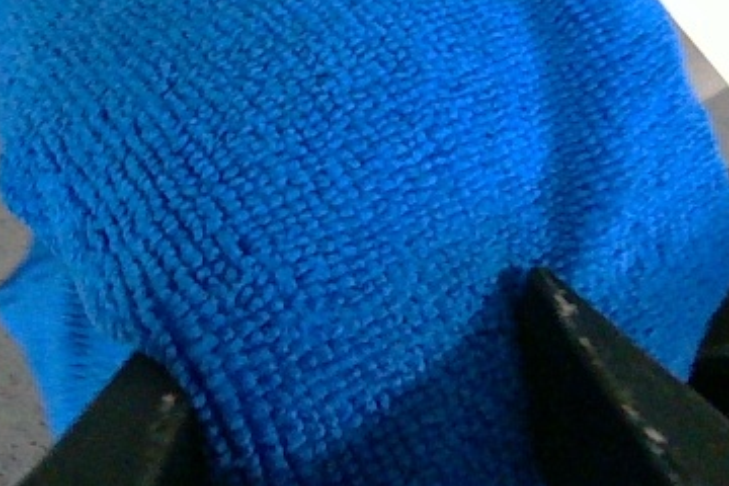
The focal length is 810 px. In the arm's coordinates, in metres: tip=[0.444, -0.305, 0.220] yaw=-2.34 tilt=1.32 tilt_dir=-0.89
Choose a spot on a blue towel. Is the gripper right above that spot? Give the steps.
Blue towel: pixel (335, 65)
Spot straight below the gripper: (361, 299)
Gap right in the picture ≈ -0.013 m
Gap up in the picture ≈ 0.018 m
Picture right, in the arm's axes = (cos(yaw), sin(yaw)) = (cos(-2.34), sin(-2.34)) = (-0.696, -0.718)
Picture up, in the arm's axes = (-sin(yaw), cos(yaw)) = (0.718, -0.696)
Move = gap right × picture right + gap up × picture up = -0.013 × (-0.696, -0.718) + 0.018 × (0.718, -0.696) = (0.022, -0.003) m
Target = tip + move = (0.444, -0.305) + (0.022, -0.003) = (0.466, -0.308) m
Length of the move = √(0.022² + (-0.003)²) = 0.022 m
Lined up (within 0.02 m)? 0.022 ≥ 0.02, so no
